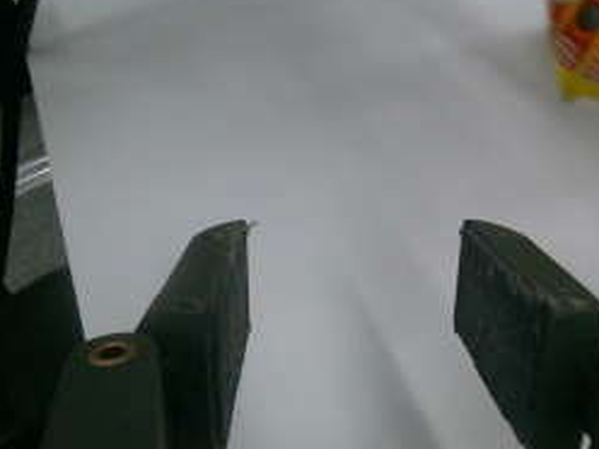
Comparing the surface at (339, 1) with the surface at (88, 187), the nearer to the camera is the surface at (88, 187).
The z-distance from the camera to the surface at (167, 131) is 23.4 cm.
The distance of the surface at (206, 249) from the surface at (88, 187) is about 15.2 cm.
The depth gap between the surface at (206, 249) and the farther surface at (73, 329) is 15.5 cm.
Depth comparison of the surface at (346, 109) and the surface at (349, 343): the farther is the surface at (346, 109).
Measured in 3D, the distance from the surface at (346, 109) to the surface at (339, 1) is 7.7 cm.
